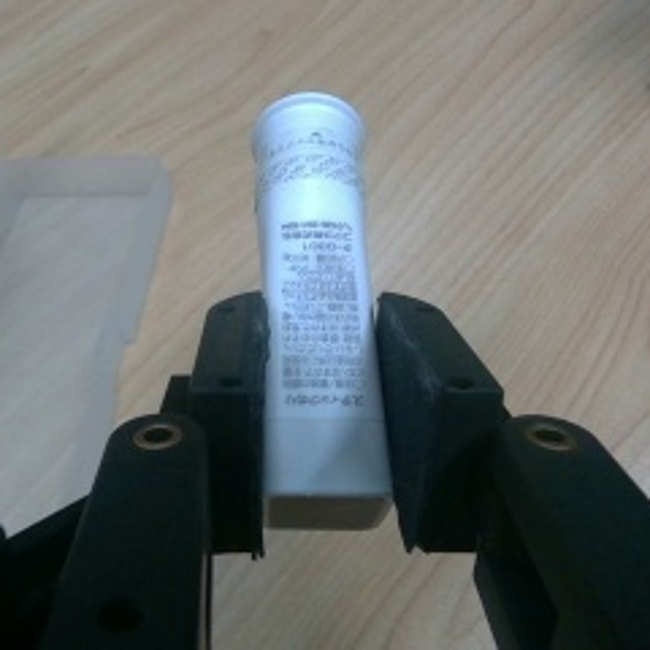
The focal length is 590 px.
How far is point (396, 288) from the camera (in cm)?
20.8
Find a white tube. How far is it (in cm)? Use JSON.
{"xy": [326, 456], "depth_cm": 9.0}
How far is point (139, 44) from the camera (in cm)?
30.4
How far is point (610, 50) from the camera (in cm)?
25.8
